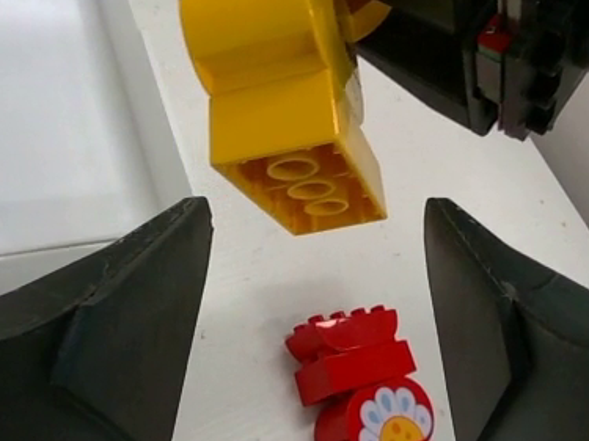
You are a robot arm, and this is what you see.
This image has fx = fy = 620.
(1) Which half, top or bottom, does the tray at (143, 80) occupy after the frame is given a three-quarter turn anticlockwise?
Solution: top
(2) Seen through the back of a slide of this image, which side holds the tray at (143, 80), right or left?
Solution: right
